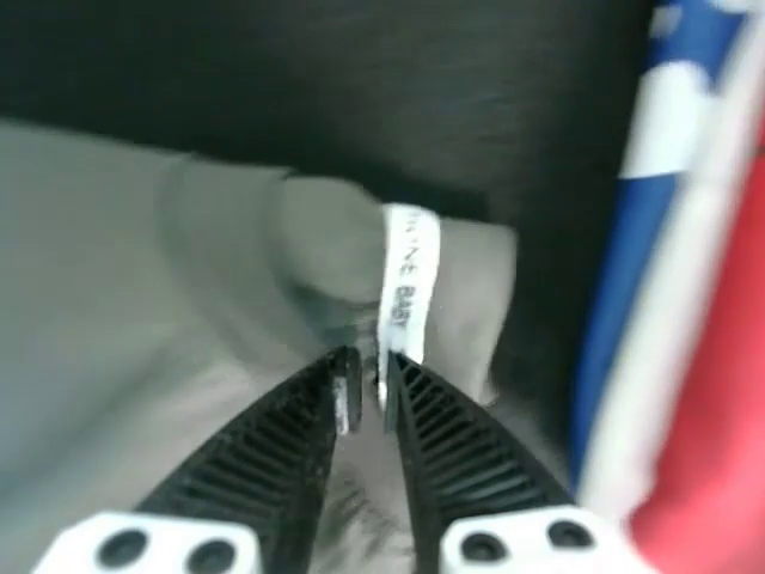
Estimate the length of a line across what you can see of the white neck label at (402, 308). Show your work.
True size ≈ 1.2 cm
Endpoints: (379, 307), (428, 310)
Size in pixels = √((428 - 379)² + (310 - 307)²) = 49 px
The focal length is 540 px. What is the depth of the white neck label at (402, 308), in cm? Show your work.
Depth = focal length × true size / size in pixels = 540 × 1.2 / 49 = 13.2 cm
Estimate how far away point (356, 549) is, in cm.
15.2
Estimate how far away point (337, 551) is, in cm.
15.1
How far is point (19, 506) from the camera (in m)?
0.15
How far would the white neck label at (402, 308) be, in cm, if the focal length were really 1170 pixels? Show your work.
Depth = focal length × true size / size in pixels = 1170 × 1.2 / 49 = 28.7 cm
